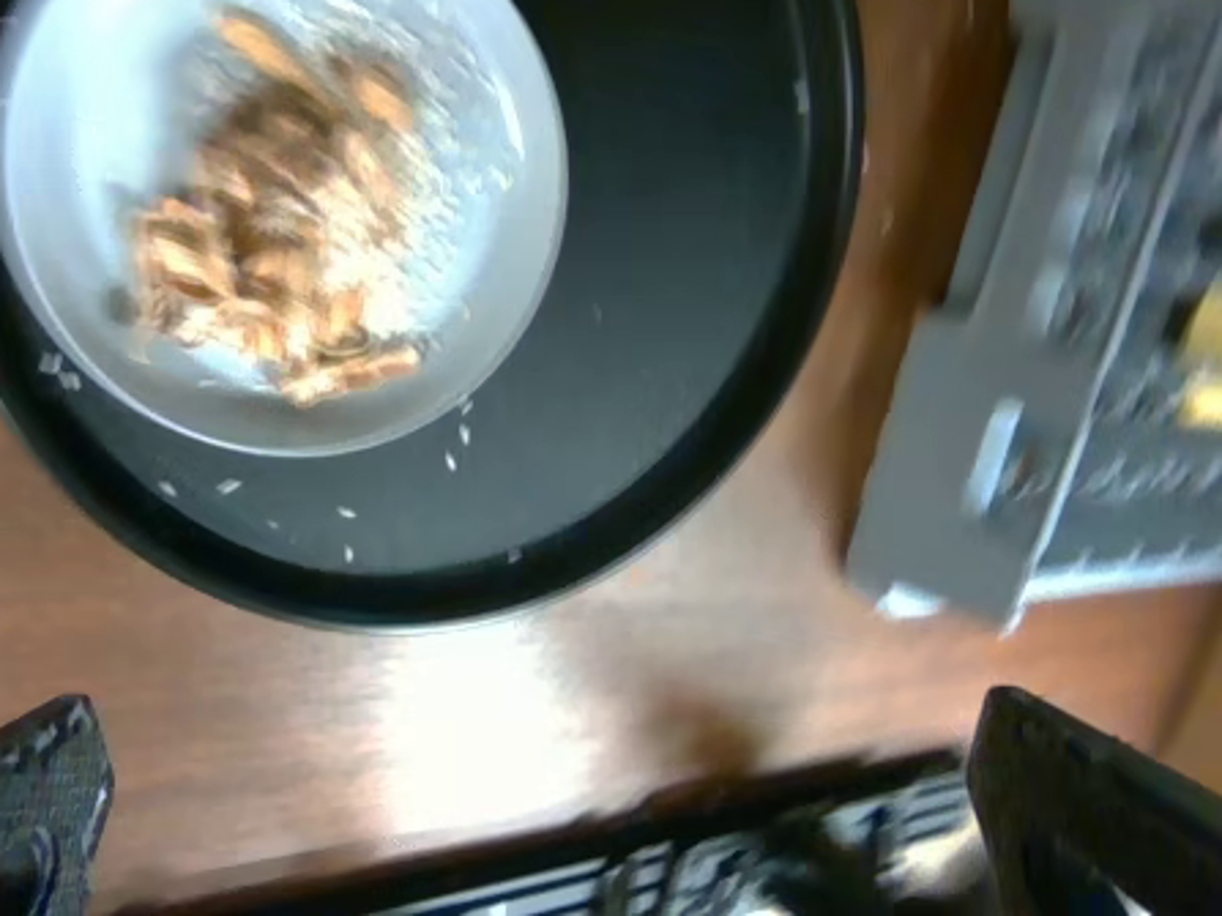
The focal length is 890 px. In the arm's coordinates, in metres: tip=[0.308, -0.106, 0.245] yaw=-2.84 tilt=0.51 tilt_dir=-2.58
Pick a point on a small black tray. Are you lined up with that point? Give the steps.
Small black tray: at (693, 23)
Going straight down, the gripper lands at: (203, 316)
Error right in the picture ≈ 0.202 m
Error up in the picture ≈ 0.103 m
Picture right, in the arm's axes = (cos(yaw), sin(yaw)) = (cos(-2.84), sin(-2.84)) = (-0.955, -0.297)
Picture up, in the arm's axes = (-sin(yaw), cos(yaw)) = (0.297, -0.955)
Move = error right · picture right + error up · picture up = 0.202 · (-0.955, -0.297) + 0.103 · (0.297, -0.955) = (-0.162, -0.158) m
New position = tip + move = (0.308, -0.106) + (-0.162, -0.158) = (0.146, -0.264) m
Distance to move = √((-0.162)² + (-0.158)²) = 0.226 m
Lined up (within 0.02 m)? 0.226 ≥ 0.02, so no
